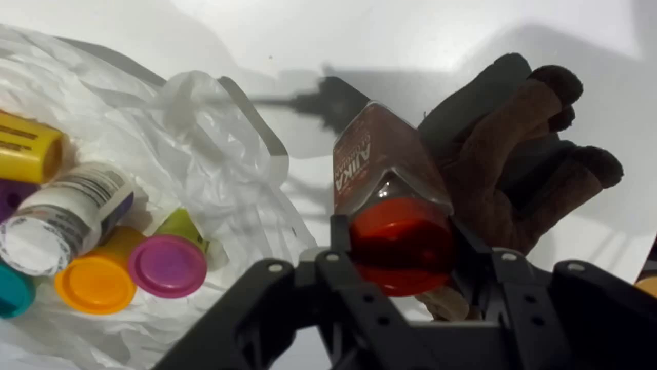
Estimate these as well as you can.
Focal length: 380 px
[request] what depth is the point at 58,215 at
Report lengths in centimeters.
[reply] Around 21.3 centimeters.
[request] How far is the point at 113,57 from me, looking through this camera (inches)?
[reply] I'd say 9.8 inches.
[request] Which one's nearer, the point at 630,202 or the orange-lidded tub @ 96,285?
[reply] The orange-lidded tub @ 96,285.
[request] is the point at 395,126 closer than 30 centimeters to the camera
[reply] Yes
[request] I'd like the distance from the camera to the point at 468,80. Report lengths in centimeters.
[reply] Looks like 26.4 centimeters.
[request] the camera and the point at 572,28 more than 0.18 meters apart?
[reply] Yes
